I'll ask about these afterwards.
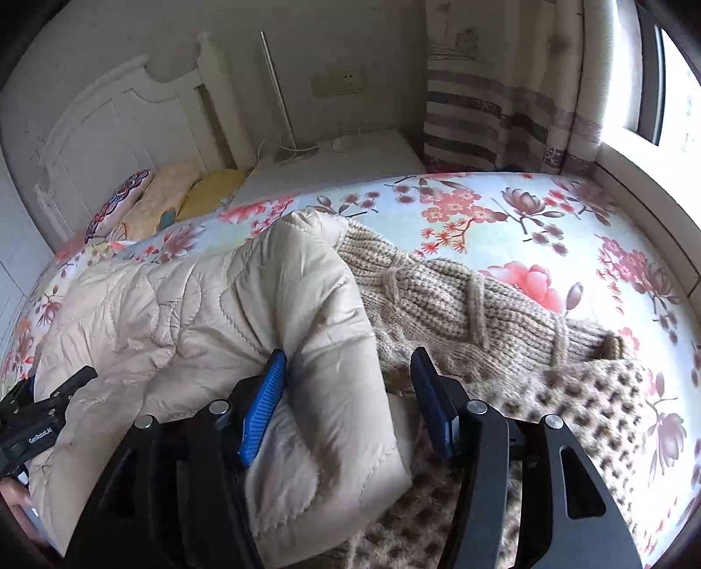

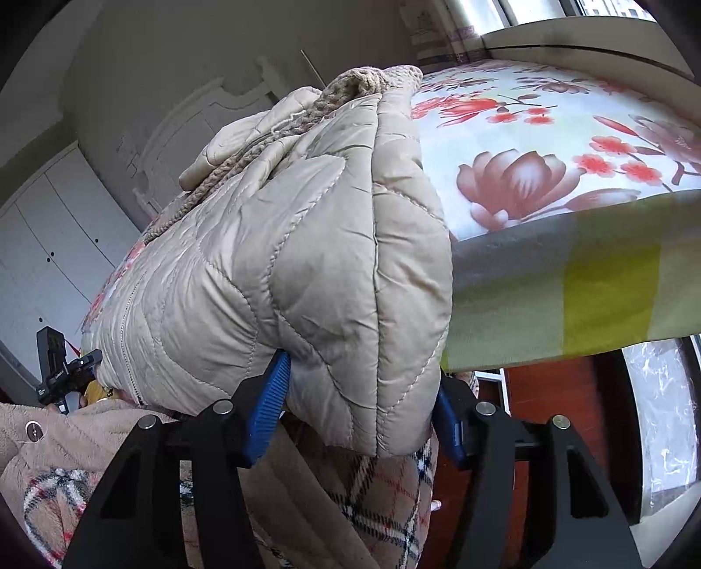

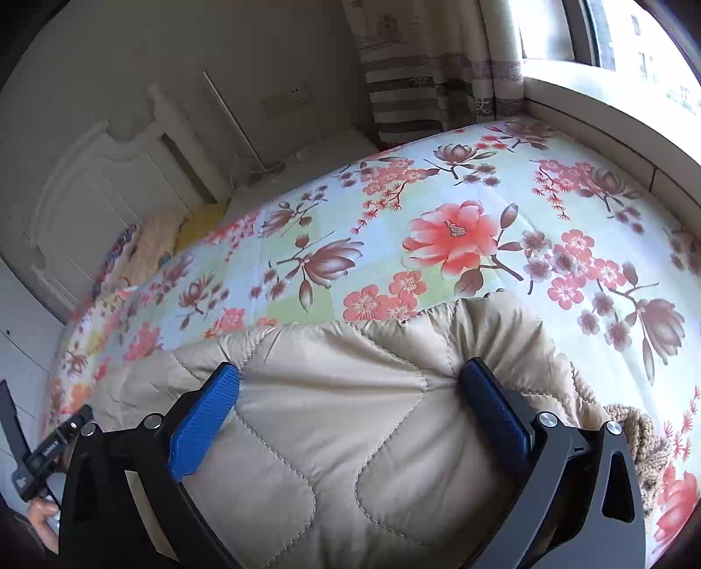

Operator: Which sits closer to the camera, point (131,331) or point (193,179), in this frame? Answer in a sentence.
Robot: Of the two, point (131,331) and point (193,179), the one nearest the camera is point (131,331).
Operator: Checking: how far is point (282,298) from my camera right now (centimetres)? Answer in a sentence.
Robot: Measured from the camera, point (282,298) is 21.7 cm away.
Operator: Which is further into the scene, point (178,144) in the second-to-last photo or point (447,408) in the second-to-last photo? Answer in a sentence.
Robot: Checking point (178,144) in the second-to-last photo against point (447,408) in the second-to-last photo, the farther from the camera turns out to be point (178,144) in the second-to-last photo.
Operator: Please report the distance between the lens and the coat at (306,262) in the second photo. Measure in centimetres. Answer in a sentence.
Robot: The distance from the camera to the coat at (306,262) in the second photo is 8.2 cm.
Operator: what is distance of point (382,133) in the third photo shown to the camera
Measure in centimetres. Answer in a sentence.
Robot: Point (382,133) in the third photo shown is at a depth of 66.1 cm.
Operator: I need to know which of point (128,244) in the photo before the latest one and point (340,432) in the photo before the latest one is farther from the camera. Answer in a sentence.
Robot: Between point (128,244) in the photo before the latest one and point (340,432) in the photo before the latest one, the one lying at greater depth is point (128,244) in the photo before the latest one.
